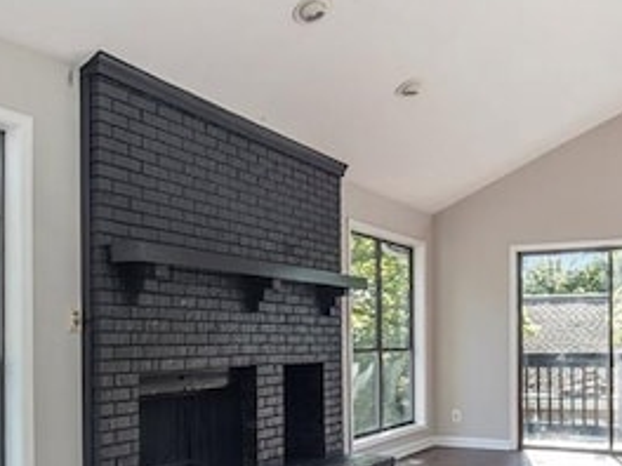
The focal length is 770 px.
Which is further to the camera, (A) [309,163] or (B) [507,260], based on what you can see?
(B) [507,260]

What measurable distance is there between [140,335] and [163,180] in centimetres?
85

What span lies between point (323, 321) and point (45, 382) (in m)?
2.61

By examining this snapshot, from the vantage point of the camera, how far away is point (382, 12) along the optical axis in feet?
13.9

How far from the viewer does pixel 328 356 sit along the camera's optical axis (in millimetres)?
5760

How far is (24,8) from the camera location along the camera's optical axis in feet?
11.1

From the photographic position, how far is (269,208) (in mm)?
5152

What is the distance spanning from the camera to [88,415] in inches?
144

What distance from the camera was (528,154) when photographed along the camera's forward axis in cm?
726

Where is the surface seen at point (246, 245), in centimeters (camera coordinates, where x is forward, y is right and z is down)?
(487, -40, 9)

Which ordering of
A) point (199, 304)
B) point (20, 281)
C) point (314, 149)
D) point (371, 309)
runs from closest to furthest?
point (20, 281) → point (199, 304) → point (314, 149) → point (371, 309)

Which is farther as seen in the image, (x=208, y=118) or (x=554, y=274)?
(x=554, y=274)

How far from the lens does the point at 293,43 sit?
4263mm

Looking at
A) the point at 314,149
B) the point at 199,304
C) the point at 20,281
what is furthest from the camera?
the point at 314,149

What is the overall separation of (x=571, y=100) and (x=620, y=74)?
0.41 meters

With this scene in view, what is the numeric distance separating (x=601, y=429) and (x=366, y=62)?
4.41 m

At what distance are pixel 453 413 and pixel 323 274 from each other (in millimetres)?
3123

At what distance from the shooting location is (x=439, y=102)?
5.53 meters

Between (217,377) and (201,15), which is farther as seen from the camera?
(217,377)

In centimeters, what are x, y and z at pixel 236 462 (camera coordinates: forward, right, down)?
(484, -48, 149)

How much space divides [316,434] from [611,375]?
10.2 ft

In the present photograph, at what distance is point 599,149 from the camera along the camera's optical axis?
7.15 m

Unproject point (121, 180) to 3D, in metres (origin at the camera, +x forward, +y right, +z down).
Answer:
(3.90, -0.94, -0.25)
